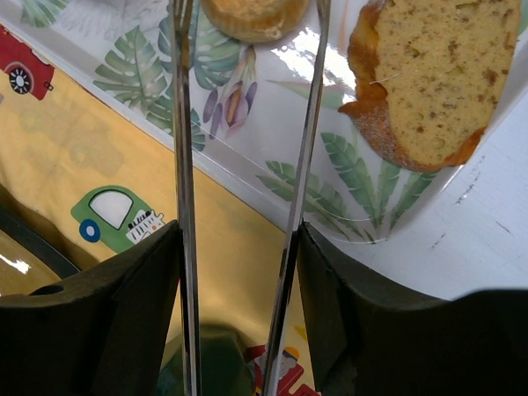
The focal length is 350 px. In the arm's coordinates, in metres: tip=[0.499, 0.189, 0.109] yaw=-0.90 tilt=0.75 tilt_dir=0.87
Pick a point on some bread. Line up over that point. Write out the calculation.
Bread: at (433, 39)
Going straight down, the gripper lands at: (269, 194)
Gap right in the image ≈ 0.087 m
Gap up in the image ≈ 0.088 m
Image right, in the arm's axes = (cos(yaw), sin(yaw)) = (cos(-0.90), sin(-0.90)) = (0.622, -0.783)
Image up, in the arm's axes = (-sin(yaw), cos(yaw)) = (0.783, 0.622)
Move = gap right * image right + gap up * image up = 0.087 * (0.622, -0.783) + 0.088 * (0.783, 0.622) = (0.123, -0.013) m
Goal = tip + move = (0.499, 0.189) + (0.123, -0.013) = (0.622, 0.176) m
Distance to move = sqrt(0.123^2 + (-0.013)^2) = 0.124 m
Lined up before moving (within 0.02 m)? 0.124 >= 0.02, so no
